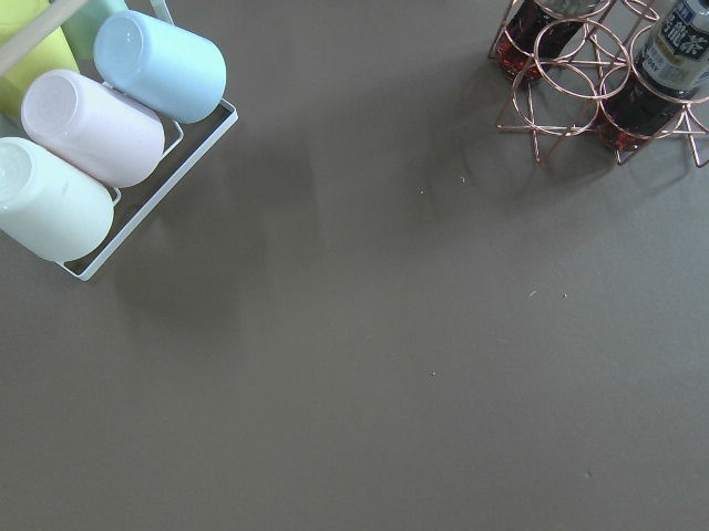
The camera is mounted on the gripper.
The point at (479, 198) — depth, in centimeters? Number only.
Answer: 53.2
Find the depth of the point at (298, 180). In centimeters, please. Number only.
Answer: 52.8
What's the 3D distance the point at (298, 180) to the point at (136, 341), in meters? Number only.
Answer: 0.219
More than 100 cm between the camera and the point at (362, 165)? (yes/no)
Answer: no
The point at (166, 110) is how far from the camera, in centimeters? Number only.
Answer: 43.5
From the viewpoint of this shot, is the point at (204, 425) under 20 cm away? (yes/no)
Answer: no
